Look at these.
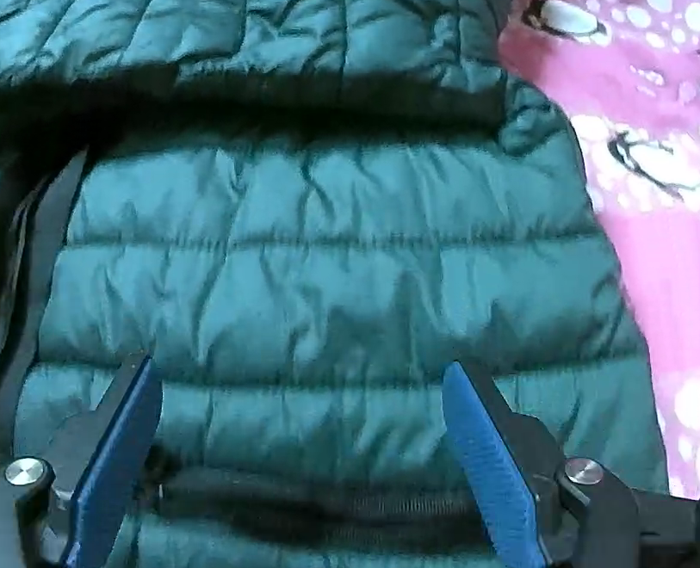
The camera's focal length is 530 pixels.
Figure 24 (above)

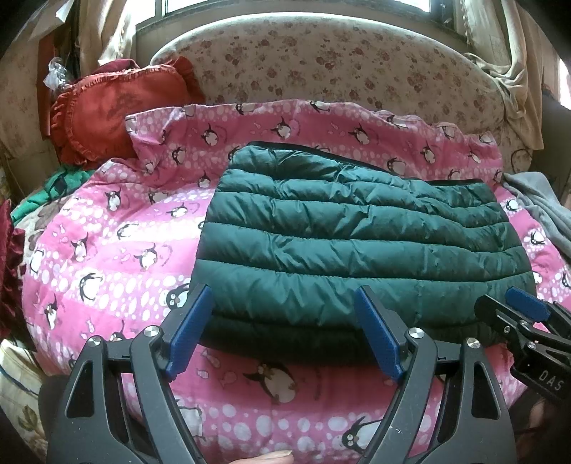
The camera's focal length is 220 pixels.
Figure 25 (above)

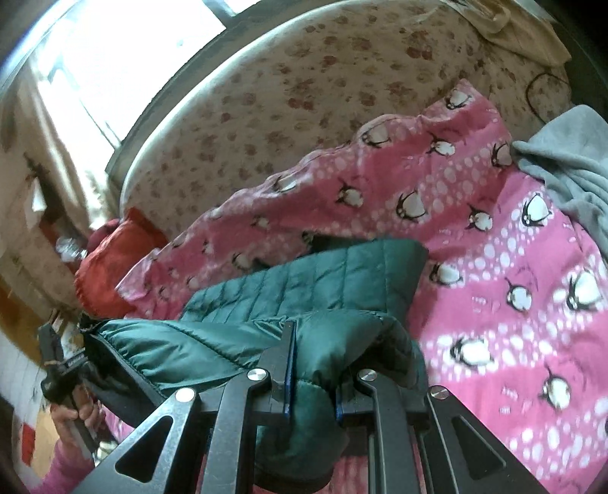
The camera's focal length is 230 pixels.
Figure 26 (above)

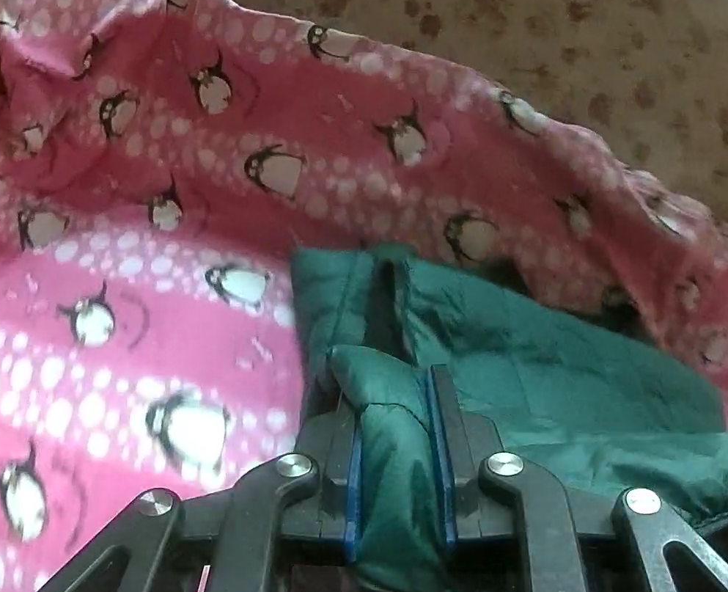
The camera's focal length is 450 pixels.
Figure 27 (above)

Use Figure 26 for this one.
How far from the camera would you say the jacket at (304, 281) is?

Depth: 34.1 cm.

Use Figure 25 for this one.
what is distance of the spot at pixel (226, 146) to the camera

Its depth is about 49.8 cm.

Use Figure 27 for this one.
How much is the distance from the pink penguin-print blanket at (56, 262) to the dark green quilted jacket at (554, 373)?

About 39.6 cm.

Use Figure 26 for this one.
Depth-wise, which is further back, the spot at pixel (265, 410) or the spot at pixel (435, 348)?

The more distant is the spot at pixel (435, 348).

